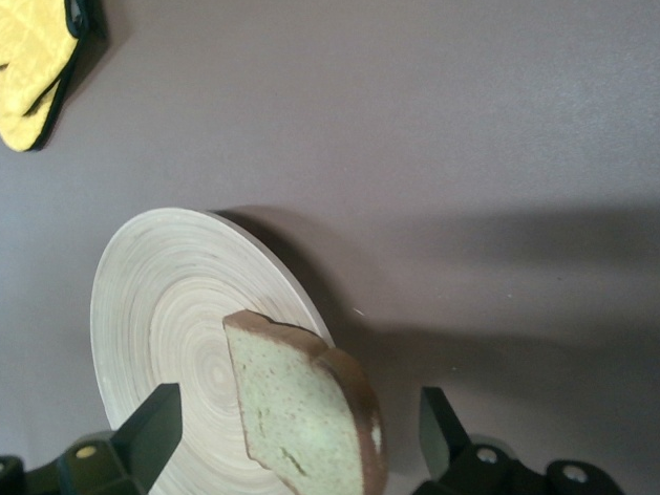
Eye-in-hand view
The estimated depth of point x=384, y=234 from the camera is 25.9 cm.
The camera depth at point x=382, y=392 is 27.8 cm.
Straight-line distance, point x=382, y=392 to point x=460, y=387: 5.5 cm.
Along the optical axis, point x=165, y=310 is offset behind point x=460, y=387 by 12.1 cm.
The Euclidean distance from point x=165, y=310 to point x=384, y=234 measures 22.4 cm.
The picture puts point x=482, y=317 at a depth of 23.4 cm.
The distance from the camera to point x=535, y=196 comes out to 21.0 cm.
